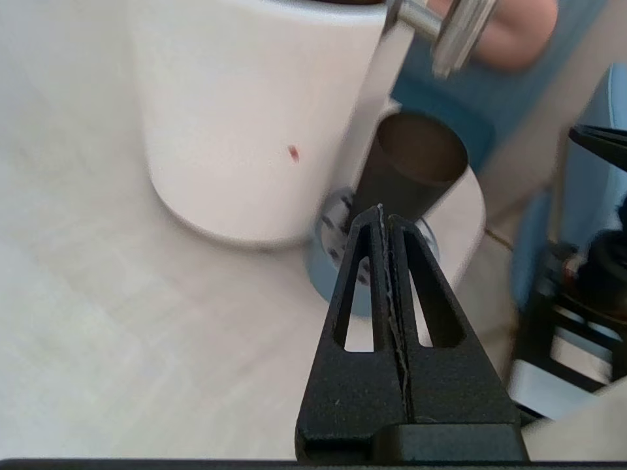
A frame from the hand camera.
Q: Is the spot at [268, 354] in excess of 60 centimetres from the lens?
(1) Yes
(2) No
A: 2
Q: Find the distance between the spot at [482, 109] and the camera.
(1) 114.8 centimetres
(2) 199.7 centimetres
A: 1
Q: Quick one: depth of the spot at [519, 70]?
(1) 499.3 centimetres
(2) 103.2 centimetres
(3) 174.6 centimetres
(4) 295.2 centimetres
A: 2
Q: Please report the distance between the lens and the spot at [137, 154].
(1) 23.0 centimetres
(2) 48.8 centimetres
A: 2
Q: What's the depth of the spot at [547, 63] in this frame?
(1) 98.6 centimetres
(2) 161.5 centimetres
A: 1
Q: Estimate the distance from the camera to the spot at [308, 147].
(1) 60.6 centimetres
(2) 32.5 centimetres
A: 2
Q: how far is it the spot at [137, 154] to the spot at [308, 147]
(1) 42.6 centimetres
(2) 25.2 centimetres
A: 2
Q: The spot at [516, 138] — depth?
(1) 223.2 centimetres
(2) 31.2 centimetres
(3) 115.9 centimetres
(4) 60.2 centimetres
A: 3
